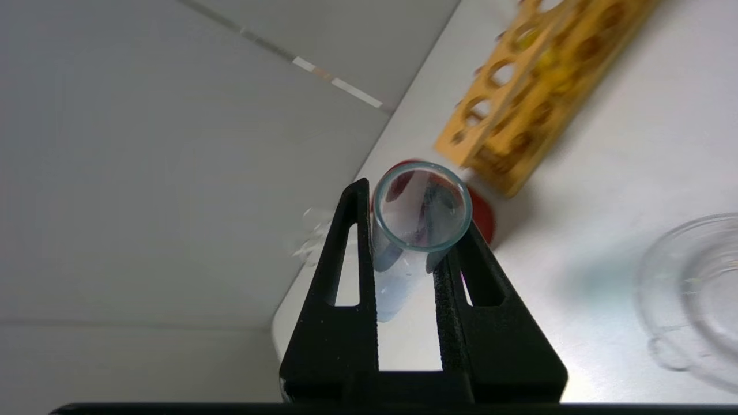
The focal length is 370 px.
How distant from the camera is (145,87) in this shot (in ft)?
1.175

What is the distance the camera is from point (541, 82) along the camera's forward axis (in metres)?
0.326

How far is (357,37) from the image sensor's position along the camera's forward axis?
423mm

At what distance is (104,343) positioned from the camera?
501mm

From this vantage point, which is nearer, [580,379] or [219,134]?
[580,379]

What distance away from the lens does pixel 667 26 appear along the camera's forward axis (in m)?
0.275

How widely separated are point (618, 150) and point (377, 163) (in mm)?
283

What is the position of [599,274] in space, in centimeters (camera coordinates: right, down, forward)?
(17.2, 5.1, 27.1)

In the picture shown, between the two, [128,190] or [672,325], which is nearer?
[672,325]

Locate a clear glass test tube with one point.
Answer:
(398, 271)

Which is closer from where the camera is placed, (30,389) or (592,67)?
(592,67)

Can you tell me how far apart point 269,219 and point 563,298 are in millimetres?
365

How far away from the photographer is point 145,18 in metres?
0.328

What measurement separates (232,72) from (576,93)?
1.068 ft

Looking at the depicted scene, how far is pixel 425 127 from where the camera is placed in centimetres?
44.9

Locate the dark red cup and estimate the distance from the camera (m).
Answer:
(483, 212), 0.334 m

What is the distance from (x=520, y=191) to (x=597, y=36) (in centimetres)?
13.8

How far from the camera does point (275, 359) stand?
27.07 inches

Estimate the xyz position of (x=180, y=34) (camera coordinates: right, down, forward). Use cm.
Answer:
(-17.3, -16.0, 34.6)
